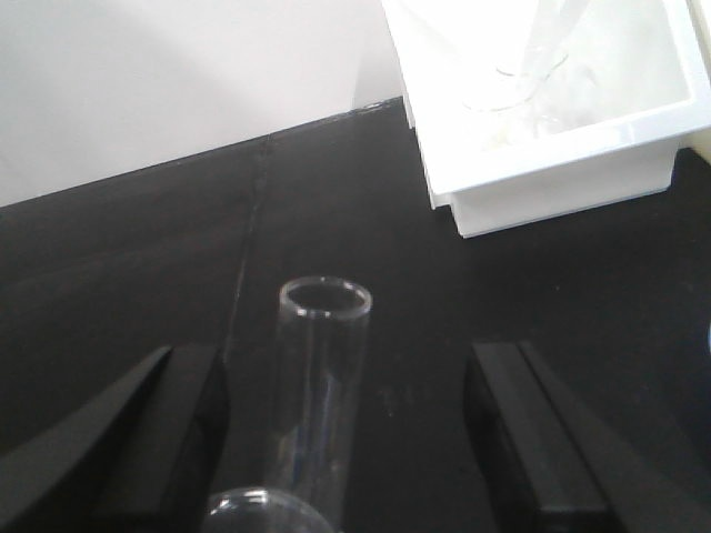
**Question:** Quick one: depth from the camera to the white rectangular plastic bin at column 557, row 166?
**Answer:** 306 mm from the camera.

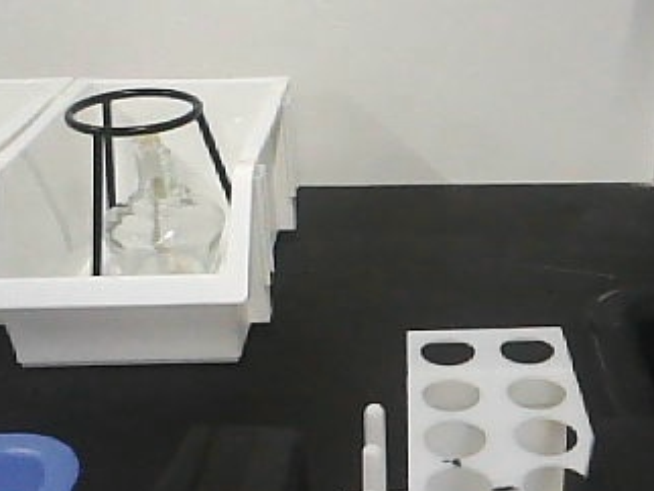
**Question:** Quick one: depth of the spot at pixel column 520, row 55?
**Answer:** 774 mm from the camera.

